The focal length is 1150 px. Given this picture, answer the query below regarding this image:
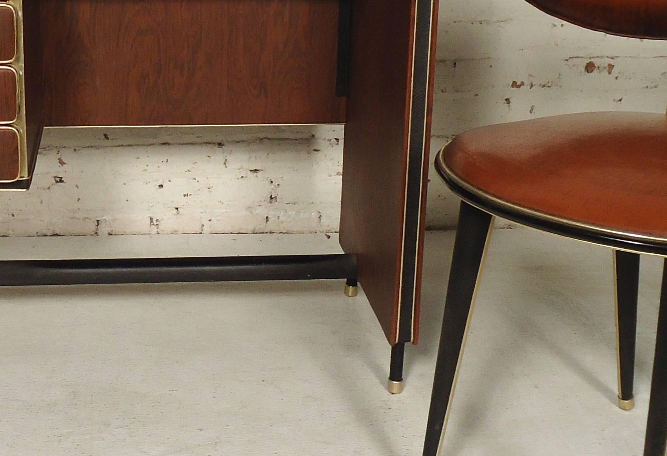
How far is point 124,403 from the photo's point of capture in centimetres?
205

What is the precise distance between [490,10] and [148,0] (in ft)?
3.01

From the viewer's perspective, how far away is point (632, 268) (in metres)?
1.95

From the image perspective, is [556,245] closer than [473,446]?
No

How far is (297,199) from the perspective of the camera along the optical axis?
9.65 feet

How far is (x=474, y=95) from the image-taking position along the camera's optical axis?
292 cm

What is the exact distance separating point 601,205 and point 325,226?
1604 mm

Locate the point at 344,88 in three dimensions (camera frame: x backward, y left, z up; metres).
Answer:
(-2.47, -0.02, 0.30)

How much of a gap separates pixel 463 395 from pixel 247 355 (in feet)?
1.42

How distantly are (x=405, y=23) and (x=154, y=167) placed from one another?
1096 millimetres

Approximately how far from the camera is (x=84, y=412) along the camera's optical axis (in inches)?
79.6

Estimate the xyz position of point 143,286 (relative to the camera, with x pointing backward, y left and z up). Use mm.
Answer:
(-2589, 428, -132)

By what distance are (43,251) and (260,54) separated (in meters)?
0.77

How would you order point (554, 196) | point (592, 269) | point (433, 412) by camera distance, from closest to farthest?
point (554, 196) < point (433, 412) < point (592, 269)

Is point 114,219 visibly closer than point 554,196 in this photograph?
No

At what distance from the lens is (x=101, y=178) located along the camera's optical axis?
2.86 metres

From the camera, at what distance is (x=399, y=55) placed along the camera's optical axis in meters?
2.00

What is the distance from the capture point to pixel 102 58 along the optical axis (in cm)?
239

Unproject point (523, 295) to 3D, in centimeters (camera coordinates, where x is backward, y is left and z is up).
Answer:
(-260, -42, -15)

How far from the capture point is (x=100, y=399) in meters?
2.06

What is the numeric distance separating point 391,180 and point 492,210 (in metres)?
0.60

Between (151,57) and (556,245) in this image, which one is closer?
(151,57)

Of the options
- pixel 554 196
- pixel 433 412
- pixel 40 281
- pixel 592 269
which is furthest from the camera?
pixel 592 269
